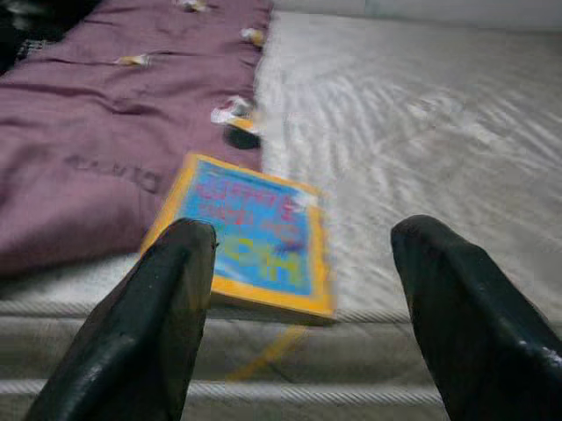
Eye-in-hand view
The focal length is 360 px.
How much distance separates the camera from the book located at <255, 231>? 34.5 cm.
What is the true 3D distance from the point at <445, 191> to the point at <519, 63>? 78.8 cm.
From where the camera is, is the point at <366, 332> the more distant one compared to the point at <457, 206>? No.
Depth of the point at <227, 151> minus depth of the point at <121, 293>? 40.1 cm.
